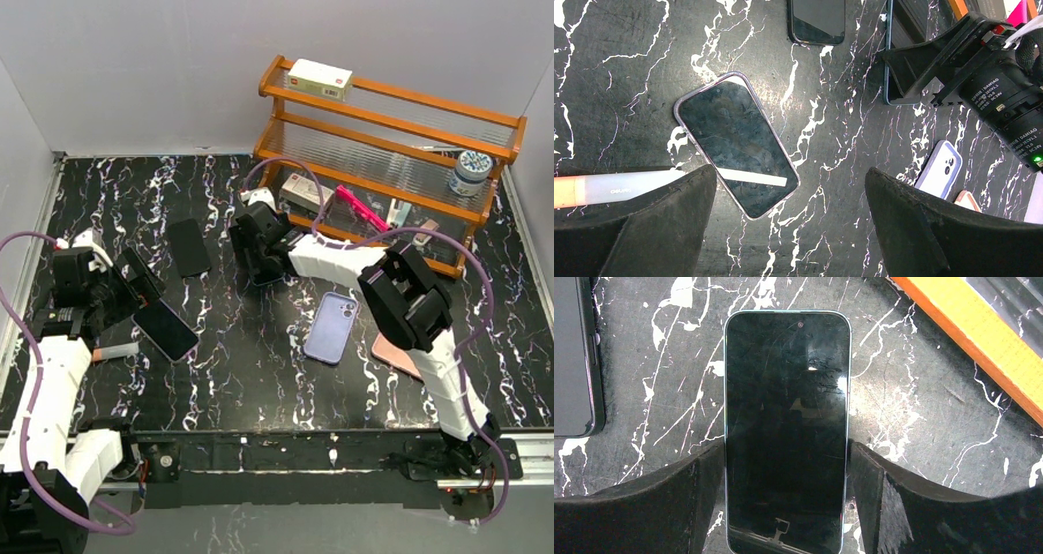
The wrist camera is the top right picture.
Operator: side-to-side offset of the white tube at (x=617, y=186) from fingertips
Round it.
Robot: Left: 14 cm.
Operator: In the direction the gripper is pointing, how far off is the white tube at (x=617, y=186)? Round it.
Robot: Roughly 2 cm.
